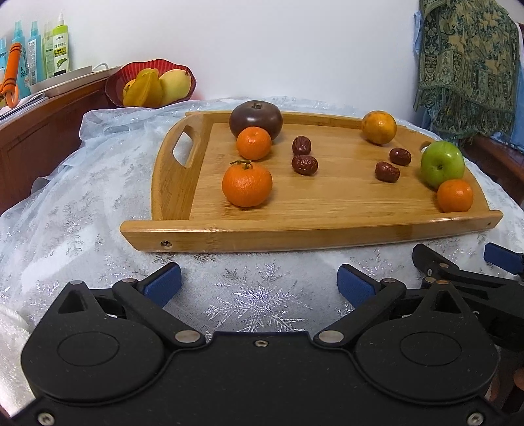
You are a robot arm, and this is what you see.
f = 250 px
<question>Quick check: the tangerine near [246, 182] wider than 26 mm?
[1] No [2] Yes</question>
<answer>2</answer>
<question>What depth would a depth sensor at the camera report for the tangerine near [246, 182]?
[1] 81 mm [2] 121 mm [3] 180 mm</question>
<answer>3</answer>
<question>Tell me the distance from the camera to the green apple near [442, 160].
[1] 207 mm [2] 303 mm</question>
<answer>1</answer>
